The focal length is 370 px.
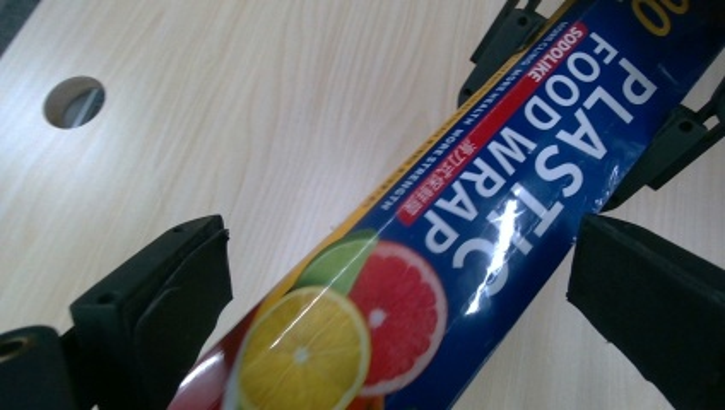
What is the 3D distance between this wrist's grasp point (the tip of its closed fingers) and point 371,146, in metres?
0.172

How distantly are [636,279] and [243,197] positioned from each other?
0.791ft

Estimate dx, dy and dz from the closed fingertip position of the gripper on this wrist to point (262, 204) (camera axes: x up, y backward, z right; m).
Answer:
(0.008, -0.152, -0.081)

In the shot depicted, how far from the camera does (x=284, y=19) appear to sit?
317 mm

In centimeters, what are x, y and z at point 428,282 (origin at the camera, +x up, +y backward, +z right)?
(-1.9, -9.1, 1.6)

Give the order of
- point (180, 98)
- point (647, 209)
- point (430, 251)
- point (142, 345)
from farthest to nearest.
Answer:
1. point (180, 98)
2. point (647, 209)
3. point (430, 251)
4. point (142, 345)

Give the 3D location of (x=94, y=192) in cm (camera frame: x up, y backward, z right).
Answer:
(1.0, -27.2, -19.8)

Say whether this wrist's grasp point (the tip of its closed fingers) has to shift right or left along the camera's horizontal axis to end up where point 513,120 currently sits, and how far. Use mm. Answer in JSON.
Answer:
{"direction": "right", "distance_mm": 32}

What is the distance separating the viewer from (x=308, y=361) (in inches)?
3.27

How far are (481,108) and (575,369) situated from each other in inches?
7.92

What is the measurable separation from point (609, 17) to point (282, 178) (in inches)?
8.30

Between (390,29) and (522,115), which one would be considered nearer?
(522,115)

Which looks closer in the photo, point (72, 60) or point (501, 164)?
point (501, 164)

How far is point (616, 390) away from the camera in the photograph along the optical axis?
221 mm

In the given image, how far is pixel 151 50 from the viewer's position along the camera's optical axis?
311 mm

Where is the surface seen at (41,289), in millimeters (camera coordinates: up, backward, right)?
(-57, -250, -218)

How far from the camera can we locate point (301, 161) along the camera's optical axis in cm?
27.5

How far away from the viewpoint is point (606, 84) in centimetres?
10.7

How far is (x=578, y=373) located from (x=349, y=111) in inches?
9.20

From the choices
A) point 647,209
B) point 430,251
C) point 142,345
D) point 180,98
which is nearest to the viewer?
point 142,345

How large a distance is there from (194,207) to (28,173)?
134 mm

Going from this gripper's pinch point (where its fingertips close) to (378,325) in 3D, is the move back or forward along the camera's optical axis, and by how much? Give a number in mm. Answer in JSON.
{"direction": "back", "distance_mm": 26}

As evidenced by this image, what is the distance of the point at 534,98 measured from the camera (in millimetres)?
104

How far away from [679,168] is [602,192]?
0.027 metres

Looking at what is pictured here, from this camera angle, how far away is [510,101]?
0.104m

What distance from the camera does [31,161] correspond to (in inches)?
11.06
